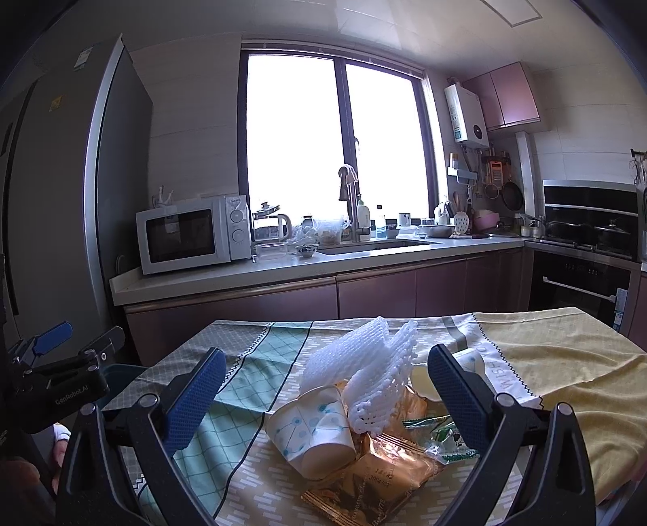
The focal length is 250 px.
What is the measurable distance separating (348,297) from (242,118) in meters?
1.18

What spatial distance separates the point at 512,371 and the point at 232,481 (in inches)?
15.14

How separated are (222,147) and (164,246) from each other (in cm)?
66.3

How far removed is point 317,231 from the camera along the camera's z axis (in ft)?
4.29

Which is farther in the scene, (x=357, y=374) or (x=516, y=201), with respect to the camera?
(x=516, y=201)

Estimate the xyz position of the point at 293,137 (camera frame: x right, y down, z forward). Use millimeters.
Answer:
(-194, -874, 1334)

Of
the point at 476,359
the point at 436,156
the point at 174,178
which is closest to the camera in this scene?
the point at 476,359

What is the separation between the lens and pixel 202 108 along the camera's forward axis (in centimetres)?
100.8

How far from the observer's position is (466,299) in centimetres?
108.4

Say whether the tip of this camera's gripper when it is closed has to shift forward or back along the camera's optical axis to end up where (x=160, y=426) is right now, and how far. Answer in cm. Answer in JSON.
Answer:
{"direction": "back", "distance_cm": 7.2}

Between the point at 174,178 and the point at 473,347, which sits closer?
the point at 473,347

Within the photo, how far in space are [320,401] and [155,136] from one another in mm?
1475

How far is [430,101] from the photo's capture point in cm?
150.7

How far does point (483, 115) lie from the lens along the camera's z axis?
58.42 inches

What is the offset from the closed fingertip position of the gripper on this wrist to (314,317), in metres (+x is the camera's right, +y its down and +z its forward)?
(-0.038, 0.084, 0.685)

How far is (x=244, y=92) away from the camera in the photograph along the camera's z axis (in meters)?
1.13

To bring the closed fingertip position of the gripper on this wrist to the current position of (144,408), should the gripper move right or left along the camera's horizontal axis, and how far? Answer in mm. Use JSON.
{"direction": "left", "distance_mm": 59}

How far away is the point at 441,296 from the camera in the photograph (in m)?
1.01

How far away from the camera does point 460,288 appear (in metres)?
1.05

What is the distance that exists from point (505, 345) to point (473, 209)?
68.25 inches

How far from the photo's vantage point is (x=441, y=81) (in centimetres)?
145.3

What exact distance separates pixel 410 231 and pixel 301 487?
1.55 m

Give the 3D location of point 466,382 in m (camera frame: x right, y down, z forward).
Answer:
(0.051, 0.038, 0.075)

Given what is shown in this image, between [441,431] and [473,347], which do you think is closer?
[441,431]

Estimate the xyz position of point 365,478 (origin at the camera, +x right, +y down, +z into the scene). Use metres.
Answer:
(0.032, 0.155, 0.147)

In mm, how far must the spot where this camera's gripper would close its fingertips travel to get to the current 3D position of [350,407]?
107

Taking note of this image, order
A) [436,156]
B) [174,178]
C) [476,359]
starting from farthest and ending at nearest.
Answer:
[436,156] > [174,178] > [476,359]
